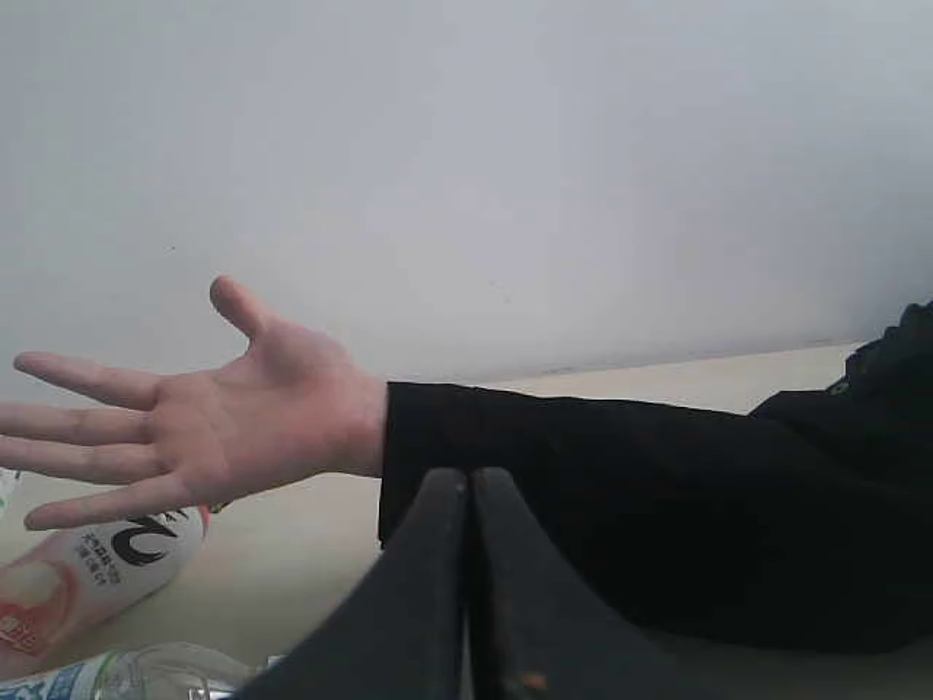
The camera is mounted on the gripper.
How much reach is still needed along the approach axis to get level with the pink bottle @ (x=88, y=576), in metres? Answer: 0.241 metres.
Along the hand's up/down axis, how far is the pink bottle @ (x=88, y=576) from the gripper's pointing line, in metres? Answer: 0.210 metres down.
What's the lateral misalignment of the pink bottle @ (x=88, y=576) relative to the jaws, in metres? Answer: 0.213 metres to the left.
